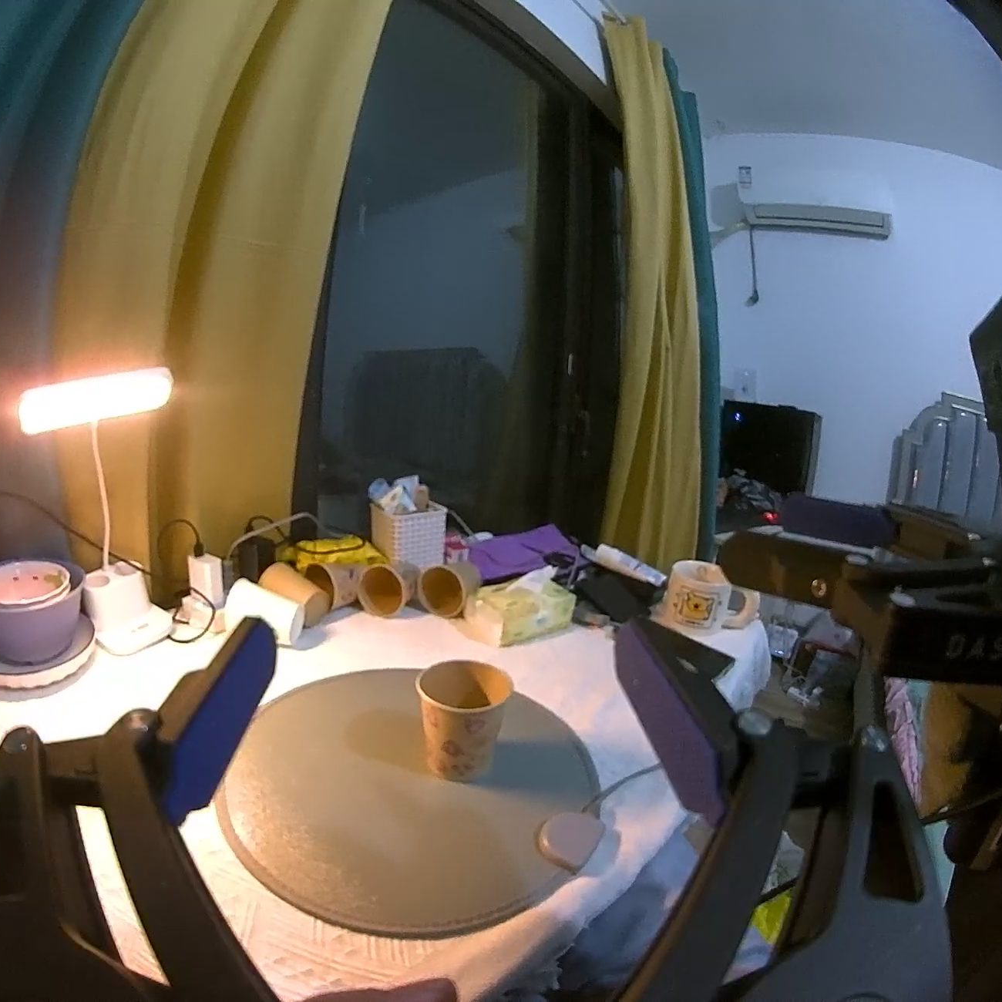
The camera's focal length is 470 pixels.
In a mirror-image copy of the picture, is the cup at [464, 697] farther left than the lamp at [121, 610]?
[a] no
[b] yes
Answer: [b] yes
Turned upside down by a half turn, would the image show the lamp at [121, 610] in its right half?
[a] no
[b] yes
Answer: [b] yes
